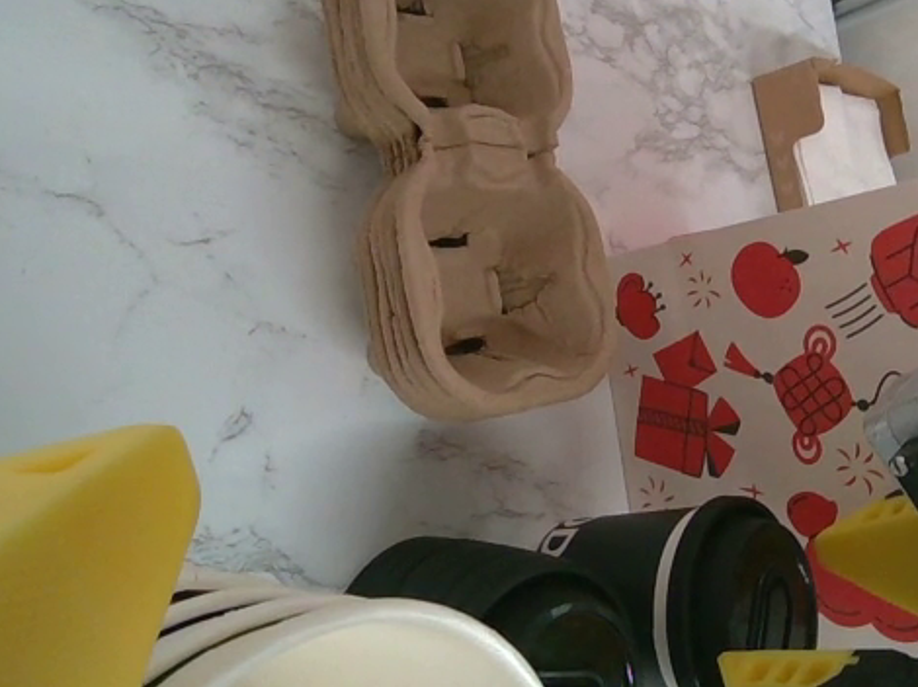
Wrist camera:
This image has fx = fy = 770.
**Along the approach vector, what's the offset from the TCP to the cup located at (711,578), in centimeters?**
11.9 cm.

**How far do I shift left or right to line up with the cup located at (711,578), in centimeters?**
5.0 cm right.

